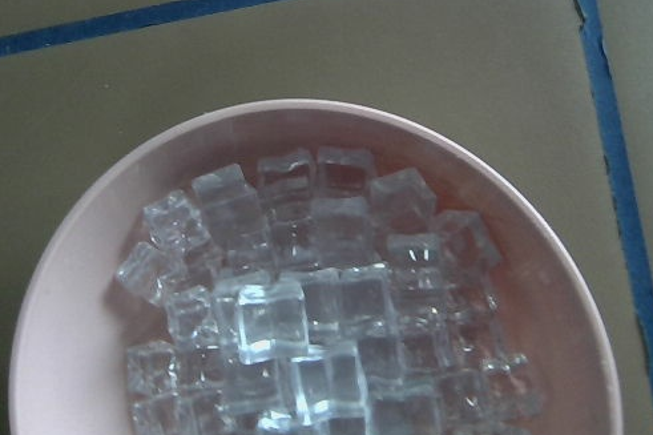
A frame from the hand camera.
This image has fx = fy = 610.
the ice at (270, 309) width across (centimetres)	2.6
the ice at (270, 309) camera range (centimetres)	24.1
